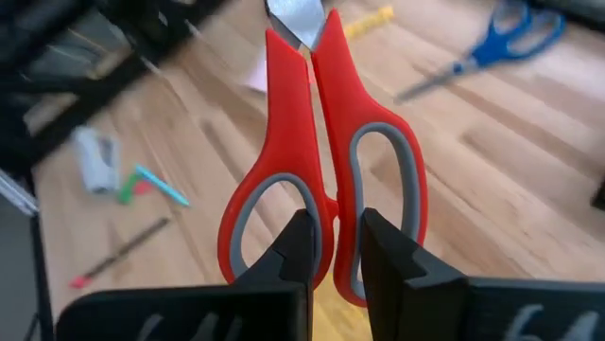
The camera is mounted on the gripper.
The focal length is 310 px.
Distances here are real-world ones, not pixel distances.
* **d(the point at <272, 133>, the point at <34, 266>):** 0.577m
* **d(the point at <467, 153>, the point at <455, 92>):** 0.081m
* **d(the point at <476, 36>, the point at <328, 296>):** 0.355m
* **the point at <34, 266>-the point at <476, 36> closer to camera:** the point at <476, 36>
* **further back: the point at <272, 133> or the point at <455, 92>:** the point at <455, 92>
